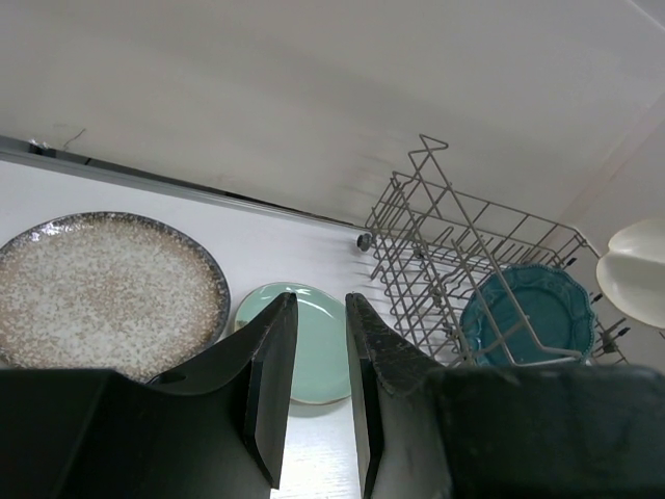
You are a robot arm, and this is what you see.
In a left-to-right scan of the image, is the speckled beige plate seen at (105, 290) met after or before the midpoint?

before

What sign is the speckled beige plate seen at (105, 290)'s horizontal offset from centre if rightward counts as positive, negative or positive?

negative

